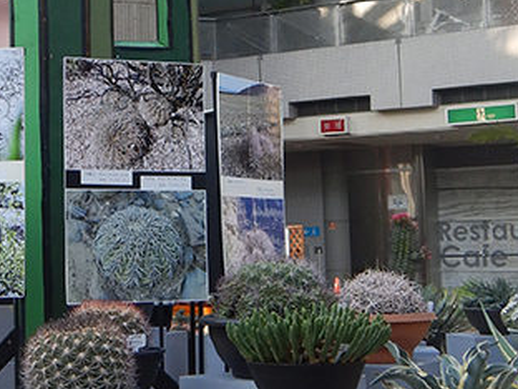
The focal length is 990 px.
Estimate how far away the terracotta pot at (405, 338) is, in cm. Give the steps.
Opposite edges: (367, 362), (434, 313)
True span ≈ 40.3 cm
Apparent span = √((434 − 367)² + (362 − 313)²) = 83 px
Distance from the camera = focal length × true span / apparent span = 990 × 40.3 / 83 = 480.7 cm
